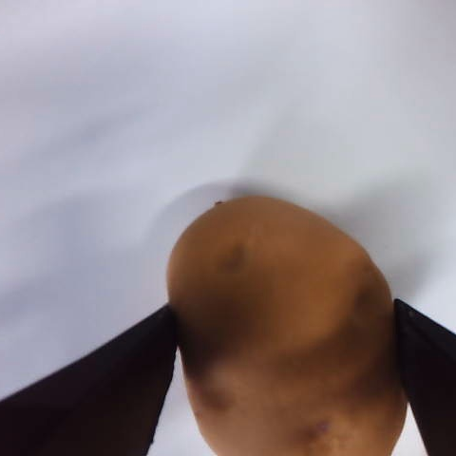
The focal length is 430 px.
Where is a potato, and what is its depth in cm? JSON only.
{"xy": [281, 301], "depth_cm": 10.7}
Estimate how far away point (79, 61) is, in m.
0.169
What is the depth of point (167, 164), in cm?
17.2
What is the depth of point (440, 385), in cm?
9.6
